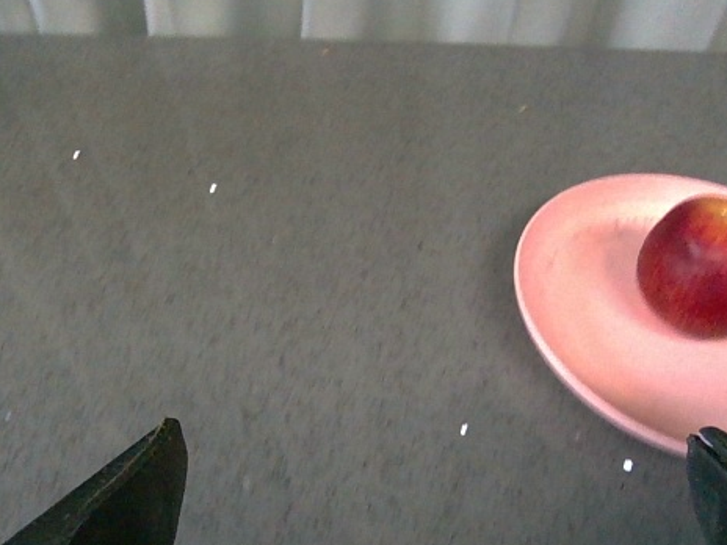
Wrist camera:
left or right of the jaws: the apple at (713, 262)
right
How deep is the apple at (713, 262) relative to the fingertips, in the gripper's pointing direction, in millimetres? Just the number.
229
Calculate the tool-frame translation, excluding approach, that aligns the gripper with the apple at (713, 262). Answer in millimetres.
176 right and 75 down
